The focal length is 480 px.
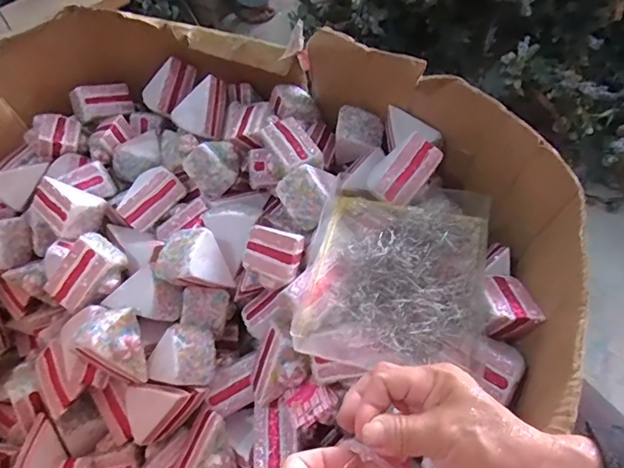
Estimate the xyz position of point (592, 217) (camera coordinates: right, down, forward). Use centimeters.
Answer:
(70.3, -4.0, 119.4)

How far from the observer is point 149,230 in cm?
68.8

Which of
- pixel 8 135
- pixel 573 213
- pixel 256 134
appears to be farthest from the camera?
pixel 8 135

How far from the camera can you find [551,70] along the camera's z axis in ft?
3.972

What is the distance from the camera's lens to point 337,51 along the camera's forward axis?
0.624m

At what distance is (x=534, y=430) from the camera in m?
0.273

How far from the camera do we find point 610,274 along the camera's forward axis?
1109 millimetres

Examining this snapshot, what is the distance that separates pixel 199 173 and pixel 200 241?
0.149 m

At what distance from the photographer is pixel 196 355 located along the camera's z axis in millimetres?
534

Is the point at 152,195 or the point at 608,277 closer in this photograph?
the point at 152,195

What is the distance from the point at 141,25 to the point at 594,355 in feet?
3.459

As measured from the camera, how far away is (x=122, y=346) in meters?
0.523

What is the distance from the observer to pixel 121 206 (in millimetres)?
651

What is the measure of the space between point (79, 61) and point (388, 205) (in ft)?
1.804

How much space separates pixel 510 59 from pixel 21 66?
97.3 centimetres

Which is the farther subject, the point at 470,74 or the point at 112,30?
the point at 470,74

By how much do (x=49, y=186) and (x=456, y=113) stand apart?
1.764ft

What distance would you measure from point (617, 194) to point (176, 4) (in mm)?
1484

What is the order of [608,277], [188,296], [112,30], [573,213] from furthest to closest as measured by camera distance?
[608,277] → [112,30] → [188,296] → [573,213]

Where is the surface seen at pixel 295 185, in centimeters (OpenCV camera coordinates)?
(-2.0, -5.7, 56.3)

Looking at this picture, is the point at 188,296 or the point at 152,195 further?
the point at 152,195

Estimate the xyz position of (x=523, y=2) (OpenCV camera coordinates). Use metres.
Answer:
(0.563, -0.617, 1.272)

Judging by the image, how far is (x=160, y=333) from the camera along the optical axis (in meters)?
0.575
